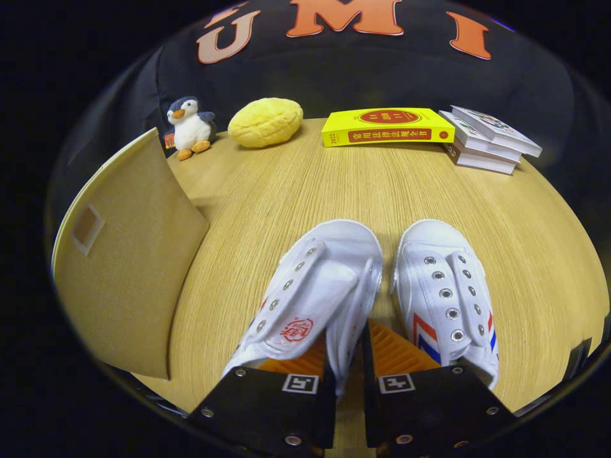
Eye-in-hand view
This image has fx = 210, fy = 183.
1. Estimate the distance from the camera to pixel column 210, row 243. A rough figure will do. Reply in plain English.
About 258 mm from the camera.
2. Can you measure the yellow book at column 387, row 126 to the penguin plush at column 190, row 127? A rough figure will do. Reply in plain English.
That's roughly 503 mm.
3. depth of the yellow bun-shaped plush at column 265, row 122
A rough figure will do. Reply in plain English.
Close to 369 mm.
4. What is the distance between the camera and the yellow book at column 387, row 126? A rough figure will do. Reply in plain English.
Maybe 324 mm.
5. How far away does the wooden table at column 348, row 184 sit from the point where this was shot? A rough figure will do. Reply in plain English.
296 mm.
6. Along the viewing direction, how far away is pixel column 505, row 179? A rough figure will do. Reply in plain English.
270 mm, roughly.
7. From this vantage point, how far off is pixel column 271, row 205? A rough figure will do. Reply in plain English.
Around 289 mm.
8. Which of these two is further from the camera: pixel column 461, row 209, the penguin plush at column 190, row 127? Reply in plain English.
The penguin plush at column 190, row 127 is the farther one.
